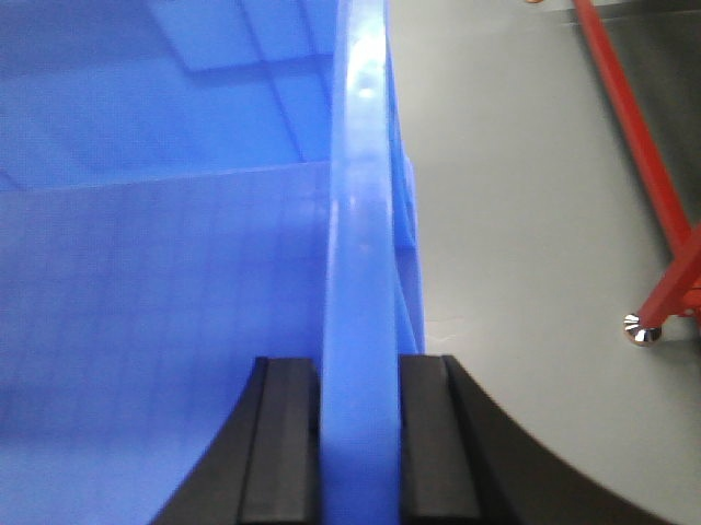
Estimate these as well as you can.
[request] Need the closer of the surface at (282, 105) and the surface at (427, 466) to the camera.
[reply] the surface at (427, 466)
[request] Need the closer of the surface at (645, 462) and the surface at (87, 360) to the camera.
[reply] the surface at (87, 360)
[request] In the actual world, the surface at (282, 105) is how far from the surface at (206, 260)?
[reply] around 100mm
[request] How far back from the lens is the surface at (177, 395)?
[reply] around 295mm
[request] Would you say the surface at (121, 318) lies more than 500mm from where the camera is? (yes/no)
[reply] no
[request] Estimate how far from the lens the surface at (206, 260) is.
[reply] around 318mm
